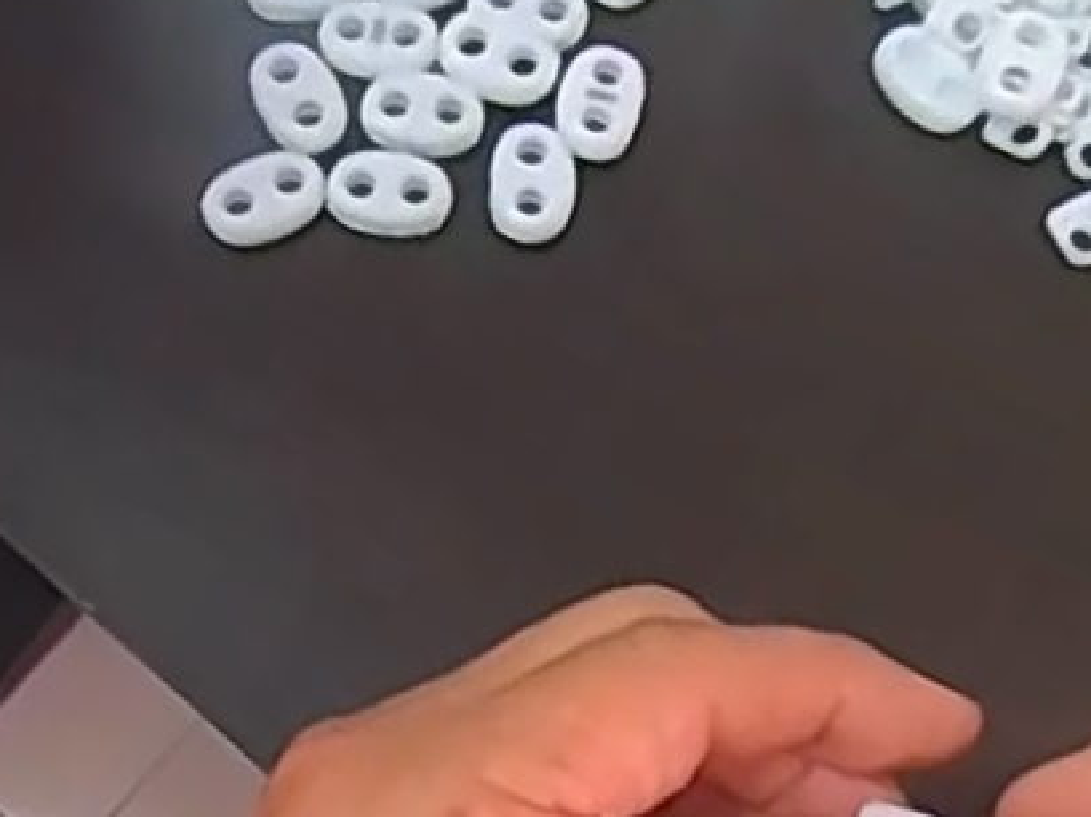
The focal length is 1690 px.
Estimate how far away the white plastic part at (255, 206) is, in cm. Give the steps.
Opposite edges: (199, 201), (324, 201)
Real size ≈ 2.3 cm
Size in the image = 324 − 199 = 125 px
Depth = focal length × real size ÷ size in the image = 1690 × 2.3 ÷ 125 = 31.1 cm
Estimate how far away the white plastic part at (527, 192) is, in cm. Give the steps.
Opposite edges: (532, 123), (532, 247)
Real size ≈ 2.3 cm
Size in the image = 247 − 123 = 124 px
Depth = focal length × real size ÷ size in the image = 1690 × 2.3 ÷ 124 = 31.3 cm
